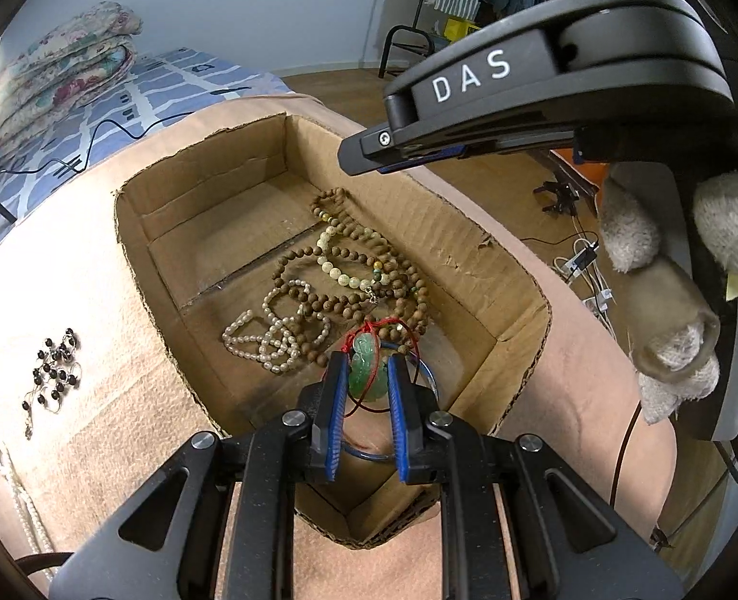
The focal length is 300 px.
Given the spot at x=426, y=394 and the spot at x=289, y=251, return the one farther from the camera. Answer in JSON.

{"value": "spot at x=289, y=251"}

Given the spot at x=413, y=282 and the spot at x=210, y=429, return the one farther from the camera. Answer in JSON.

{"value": "spot at x=413, y=282"}

Given the spot at x=522, y=167 and the spot at x=401, y=215, return the one farther from the camera. Answer in JSON.

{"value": "spot at x=522, y=167"}

Give me the depth of the spot at x=381, y=193. Answer in m. Answer in JSON.

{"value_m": 0.208}

If you stretched a string from the spot at x=401, y=215 straight to the spot at x=426, y=394, how long would it be, in m? Answer in JSON.

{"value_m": 0.144}

What's the as-the-crow-flies distance from the spot at x=381, y=193 to the spot at x=210, y=429, in m? Answer in JSON.

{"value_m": 0.194}

Tell me how far it is between the spot at x=289, y=251 and the spot at x=522, y=167. Answer in m. Answer in JSON.

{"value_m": 1.265}

